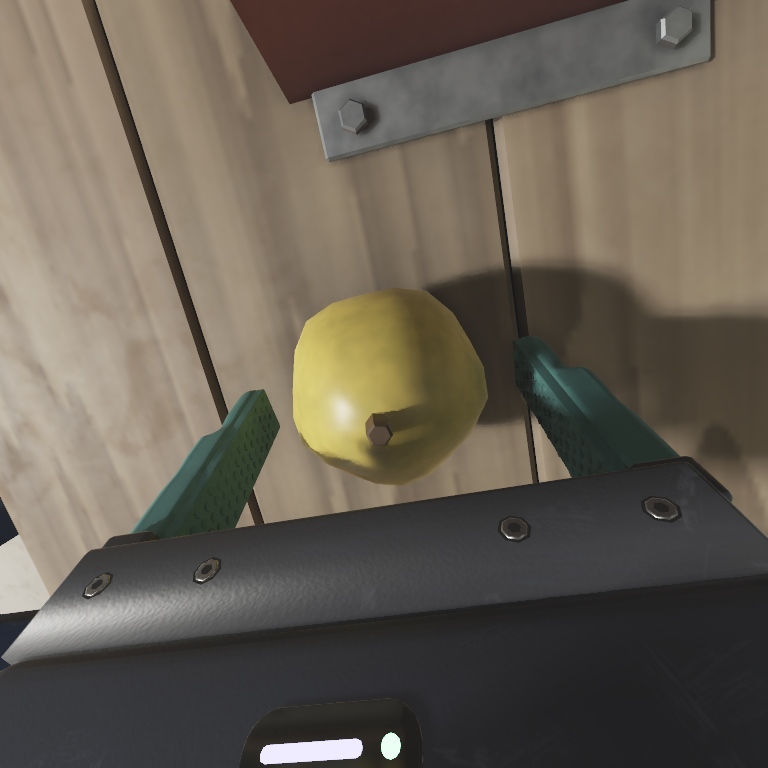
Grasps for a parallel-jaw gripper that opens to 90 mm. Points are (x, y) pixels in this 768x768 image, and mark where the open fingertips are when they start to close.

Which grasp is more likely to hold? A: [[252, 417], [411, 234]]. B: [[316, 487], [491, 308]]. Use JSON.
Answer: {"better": "B", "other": "slips"}

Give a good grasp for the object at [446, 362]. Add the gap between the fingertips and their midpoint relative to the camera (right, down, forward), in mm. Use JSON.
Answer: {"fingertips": [[381, 496], [395, 264]], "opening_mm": 78, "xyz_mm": [1, 2, 121]}

